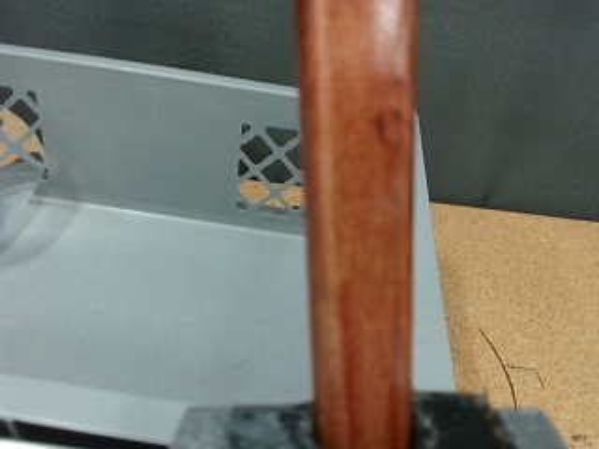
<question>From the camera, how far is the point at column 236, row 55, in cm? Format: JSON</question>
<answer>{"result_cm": 55}</answer>
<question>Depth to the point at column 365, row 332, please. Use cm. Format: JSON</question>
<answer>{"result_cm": 7}</answer>
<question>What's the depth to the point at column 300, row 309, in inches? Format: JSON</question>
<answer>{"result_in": 15}</answer>
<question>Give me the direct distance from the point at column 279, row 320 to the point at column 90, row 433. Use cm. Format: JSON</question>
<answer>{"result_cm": 22}</answer>
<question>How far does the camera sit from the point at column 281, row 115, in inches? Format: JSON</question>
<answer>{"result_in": 16}</answer>
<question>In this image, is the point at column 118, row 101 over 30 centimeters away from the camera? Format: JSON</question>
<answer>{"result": true}</answer>
